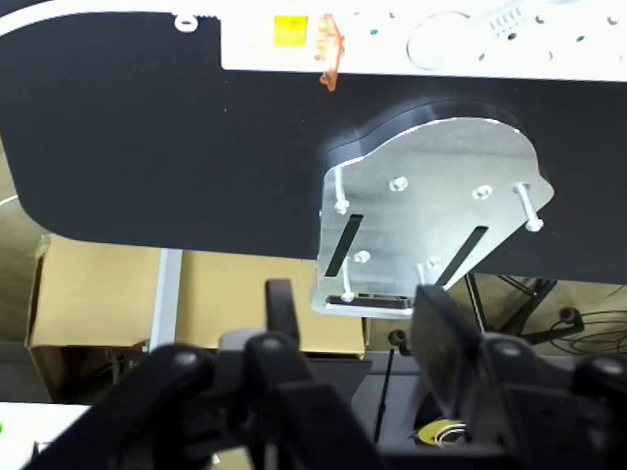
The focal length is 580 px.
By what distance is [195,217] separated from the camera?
1.711 feet

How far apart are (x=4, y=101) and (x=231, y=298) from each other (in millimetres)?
991

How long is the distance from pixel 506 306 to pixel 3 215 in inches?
66.36

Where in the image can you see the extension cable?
(247, 42)

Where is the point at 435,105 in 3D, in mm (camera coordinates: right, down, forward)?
(87, -93, 437)

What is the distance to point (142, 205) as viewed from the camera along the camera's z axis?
505mm

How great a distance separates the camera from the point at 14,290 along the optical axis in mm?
1966

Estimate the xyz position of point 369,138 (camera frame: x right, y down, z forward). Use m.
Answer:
(0.042, -0.073, 0.454)

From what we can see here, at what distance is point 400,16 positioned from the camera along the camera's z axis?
1.156ft

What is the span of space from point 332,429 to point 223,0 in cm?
32.3

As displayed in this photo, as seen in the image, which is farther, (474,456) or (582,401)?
(582,401)

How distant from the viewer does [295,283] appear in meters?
1.44

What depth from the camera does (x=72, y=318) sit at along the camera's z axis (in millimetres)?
1294

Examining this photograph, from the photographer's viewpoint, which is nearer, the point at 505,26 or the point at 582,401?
the point at 582,401

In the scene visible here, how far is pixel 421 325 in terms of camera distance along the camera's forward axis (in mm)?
167

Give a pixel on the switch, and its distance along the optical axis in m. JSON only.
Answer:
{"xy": [289, 30], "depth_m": 0.367}

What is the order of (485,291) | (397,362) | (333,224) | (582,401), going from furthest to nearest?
(397,362) > (485,291) > (333,224) > (582,401)

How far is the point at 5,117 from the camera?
415 mm

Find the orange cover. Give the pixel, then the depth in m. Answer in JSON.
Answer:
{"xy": [330, 49], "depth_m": 0.371}

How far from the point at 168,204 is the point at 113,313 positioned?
897 millimetres
